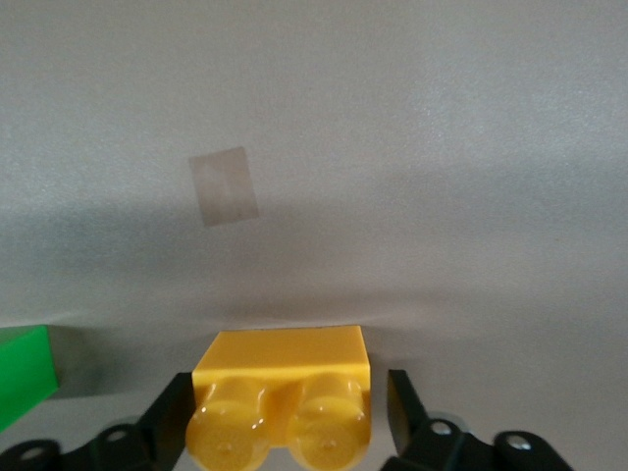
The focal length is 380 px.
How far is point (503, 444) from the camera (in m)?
0.100
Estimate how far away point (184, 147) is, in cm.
15.6
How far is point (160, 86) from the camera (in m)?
0.152
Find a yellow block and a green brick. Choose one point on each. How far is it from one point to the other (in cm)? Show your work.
Yellow block: at (290, 388), depth ≈ 13.1 cm
Green brick: at (26, 365), depth ≈ 15.3 cm
Gap across the image ≈ 10.9 cm
Depth gap = 15.3 − 13.1 = 2.2 cm
Straight-line distance = √(gap across the image² + depth gap²) = √(10.9² + 2.2²) = 11.1 cm
